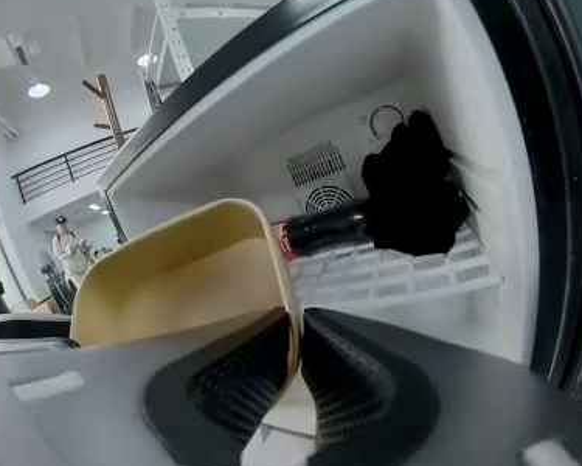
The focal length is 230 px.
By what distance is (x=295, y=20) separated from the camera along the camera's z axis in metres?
0.094

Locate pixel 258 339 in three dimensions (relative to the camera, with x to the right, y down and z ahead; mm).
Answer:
(-12, 41, 87)

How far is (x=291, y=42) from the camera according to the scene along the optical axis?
10.2cm

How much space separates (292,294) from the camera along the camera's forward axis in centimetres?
11.3

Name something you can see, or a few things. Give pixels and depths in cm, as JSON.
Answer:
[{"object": "container", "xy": [180, 271], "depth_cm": 17.1}]

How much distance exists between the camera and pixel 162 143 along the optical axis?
17.4cm

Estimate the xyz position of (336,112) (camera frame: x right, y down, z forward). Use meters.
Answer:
(0.061, -0.164, 0.289)

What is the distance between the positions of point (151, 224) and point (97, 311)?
0.523 ft

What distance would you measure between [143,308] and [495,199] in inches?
10.18

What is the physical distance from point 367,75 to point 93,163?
23.112 feet

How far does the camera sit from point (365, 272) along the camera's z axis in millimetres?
241

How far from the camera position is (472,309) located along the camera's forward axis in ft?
1.056

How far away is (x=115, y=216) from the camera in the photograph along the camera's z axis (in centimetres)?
26.4

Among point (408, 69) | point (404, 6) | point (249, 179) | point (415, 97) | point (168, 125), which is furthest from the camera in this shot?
point (249, 179)

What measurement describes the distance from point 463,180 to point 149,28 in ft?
17.433

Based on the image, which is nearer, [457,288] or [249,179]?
[457,288]

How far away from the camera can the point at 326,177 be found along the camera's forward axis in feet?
1.119

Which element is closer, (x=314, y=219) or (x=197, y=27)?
(x=314, y=219)
